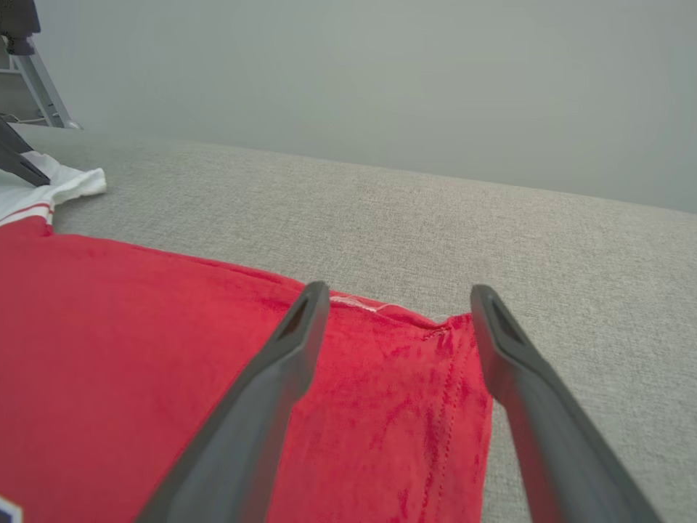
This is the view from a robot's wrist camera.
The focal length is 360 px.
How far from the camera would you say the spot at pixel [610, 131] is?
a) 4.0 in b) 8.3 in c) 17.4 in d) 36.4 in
c)
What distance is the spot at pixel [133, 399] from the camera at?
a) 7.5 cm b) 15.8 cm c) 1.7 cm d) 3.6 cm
b)
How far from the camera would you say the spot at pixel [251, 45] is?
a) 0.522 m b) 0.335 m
a)
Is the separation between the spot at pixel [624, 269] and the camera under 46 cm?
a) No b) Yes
b)
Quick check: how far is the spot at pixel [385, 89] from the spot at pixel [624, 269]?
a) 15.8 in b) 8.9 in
a)
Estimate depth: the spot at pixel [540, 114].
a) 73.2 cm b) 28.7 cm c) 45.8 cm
c)
